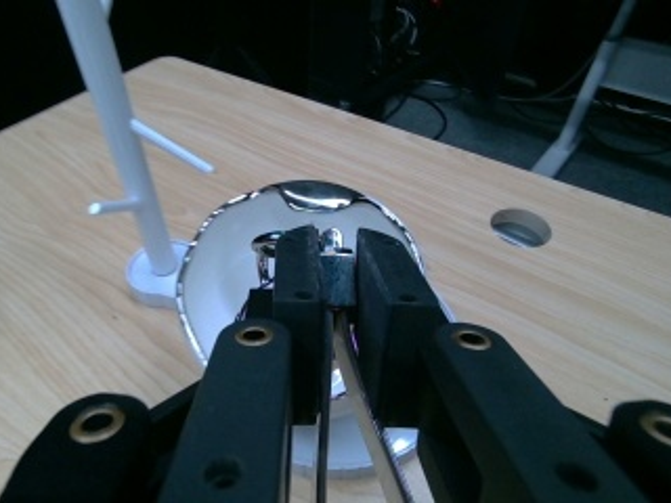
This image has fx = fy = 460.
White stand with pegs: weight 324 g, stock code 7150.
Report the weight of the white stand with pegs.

The white stand with pegs weighs 324 g.

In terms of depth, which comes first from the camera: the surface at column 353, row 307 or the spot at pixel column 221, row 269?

surface at column 353, row 307

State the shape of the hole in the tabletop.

Round

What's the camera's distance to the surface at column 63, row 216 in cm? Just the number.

40.2

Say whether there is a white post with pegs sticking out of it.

Yes, there is.

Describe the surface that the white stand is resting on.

It rests on a light wood-grain tabletop.

